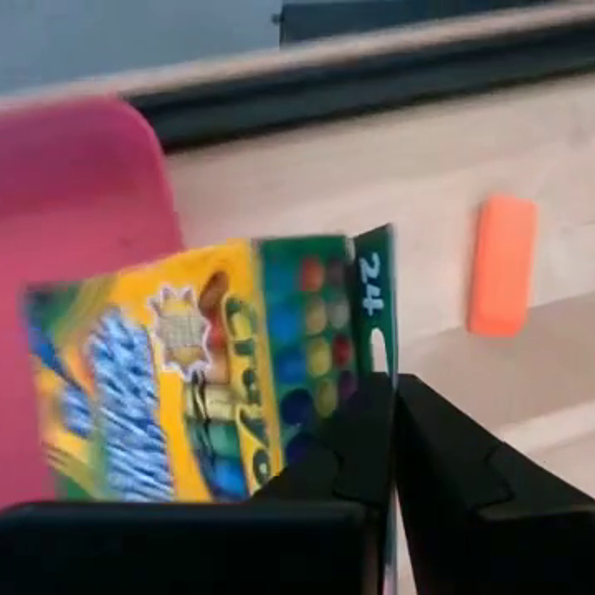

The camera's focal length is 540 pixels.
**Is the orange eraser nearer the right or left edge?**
right

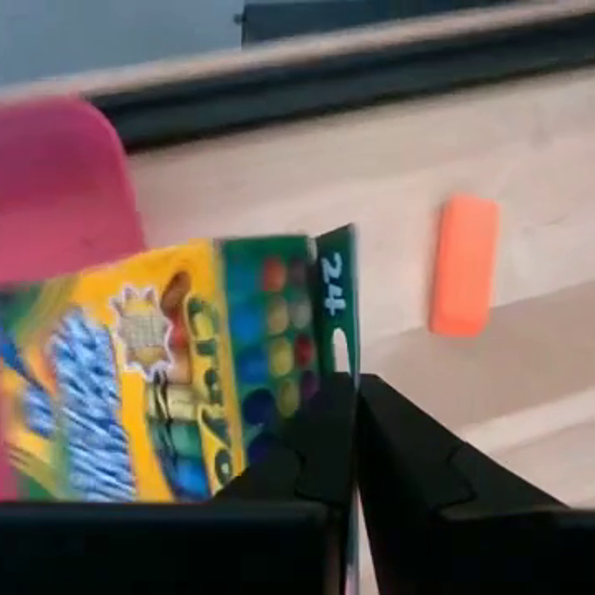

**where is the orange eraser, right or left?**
right

